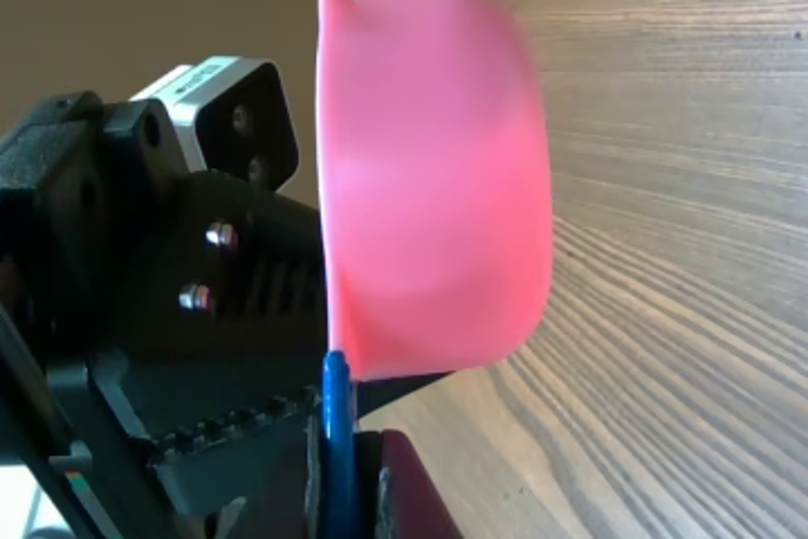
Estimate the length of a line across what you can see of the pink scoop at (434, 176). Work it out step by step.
Actual size: about 3.3 cm
Edge pixels: (319, 185), (547, 169)
Size in the image = sqrt((547 - 319)^2 + (185 - 169)^2) = 229 px
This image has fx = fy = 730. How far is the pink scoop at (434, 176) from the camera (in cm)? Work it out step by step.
Distance = focal length * actual size / size in the image = 730 * 3.3 / 229 = 10.5 cm
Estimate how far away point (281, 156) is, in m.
0.24
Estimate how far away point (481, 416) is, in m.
0.49
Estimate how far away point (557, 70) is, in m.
0.51
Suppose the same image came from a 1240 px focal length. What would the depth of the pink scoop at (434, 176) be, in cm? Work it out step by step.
Distance = focal length * actual size / size in the image = 1240 * 3.3 / 229 = 17.9 cm
